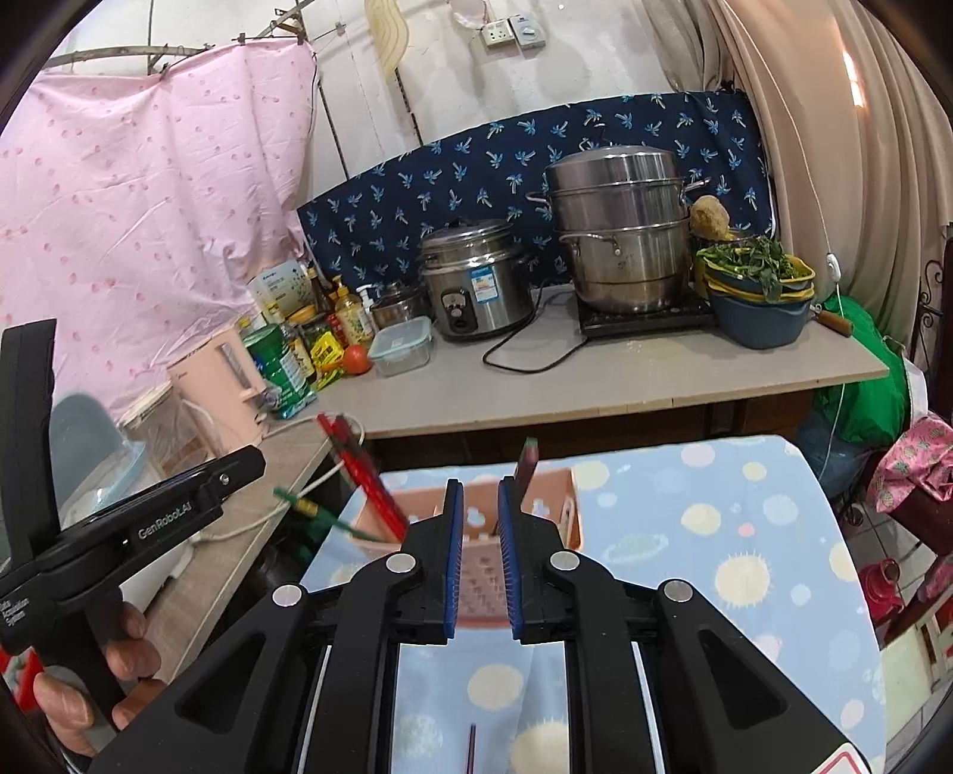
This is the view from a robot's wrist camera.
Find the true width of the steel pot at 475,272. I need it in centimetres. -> 23.1 cm.
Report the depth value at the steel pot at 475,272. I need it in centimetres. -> 76.0 cm.
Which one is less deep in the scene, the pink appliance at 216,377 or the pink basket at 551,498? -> The pink basket.
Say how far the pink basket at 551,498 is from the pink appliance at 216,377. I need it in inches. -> 25.4 in.
